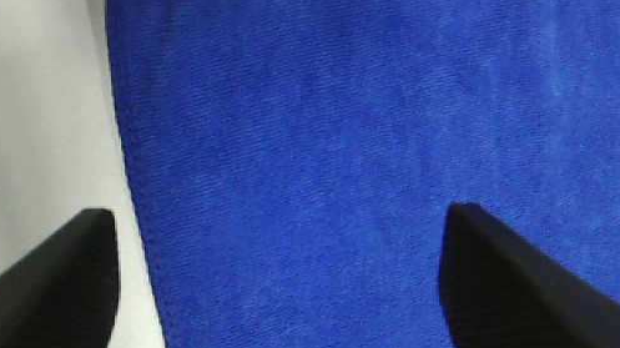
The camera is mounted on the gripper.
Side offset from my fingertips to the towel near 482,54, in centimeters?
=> 7.1 cm right
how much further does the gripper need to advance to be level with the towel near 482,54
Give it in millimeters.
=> approximately 99 mm
